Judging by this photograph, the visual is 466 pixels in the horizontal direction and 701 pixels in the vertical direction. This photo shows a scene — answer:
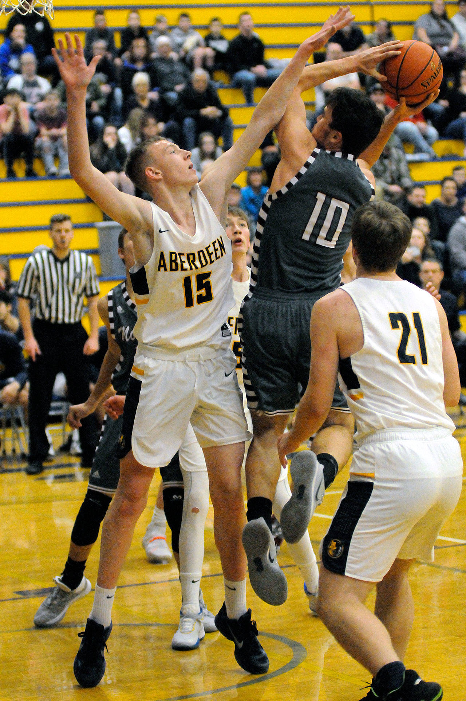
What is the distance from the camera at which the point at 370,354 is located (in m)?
3.05

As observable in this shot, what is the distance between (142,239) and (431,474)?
4.76ft

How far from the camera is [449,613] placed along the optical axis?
14.2 feet

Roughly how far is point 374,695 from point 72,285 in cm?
660

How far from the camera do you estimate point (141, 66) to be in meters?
13.5

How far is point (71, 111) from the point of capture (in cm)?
337

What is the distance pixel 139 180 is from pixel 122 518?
139cm

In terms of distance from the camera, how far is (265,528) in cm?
341

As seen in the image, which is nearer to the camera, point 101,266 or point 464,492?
point 464,492

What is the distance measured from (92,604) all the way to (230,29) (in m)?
13.2

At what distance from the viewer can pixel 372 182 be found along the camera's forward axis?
411 cm

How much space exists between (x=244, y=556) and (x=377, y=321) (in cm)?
131

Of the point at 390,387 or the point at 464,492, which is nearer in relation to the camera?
the point at 390,387

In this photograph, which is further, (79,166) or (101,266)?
(101,266)

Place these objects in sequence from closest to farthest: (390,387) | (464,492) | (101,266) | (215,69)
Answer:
(390,387), (464,492), (101,266), (215,69)

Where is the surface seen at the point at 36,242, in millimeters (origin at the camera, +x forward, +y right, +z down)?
(12164, -2571, -1413)

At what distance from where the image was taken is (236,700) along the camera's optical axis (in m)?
3.45

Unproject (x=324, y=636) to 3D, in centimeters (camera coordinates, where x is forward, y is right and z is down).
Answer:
(414, 41, 128)

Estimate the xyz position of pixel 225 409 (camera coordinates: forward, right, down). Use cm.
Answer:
(374, -3, 24)

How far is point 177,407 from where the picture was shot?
367 centimetres

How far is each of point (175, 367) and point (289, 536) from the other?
2.65 feet

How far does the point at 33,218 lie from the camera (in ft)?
40.9

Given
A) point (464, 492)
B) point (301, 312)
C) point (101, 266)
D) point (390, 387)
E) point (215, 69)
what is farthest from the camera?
point (215, 69)
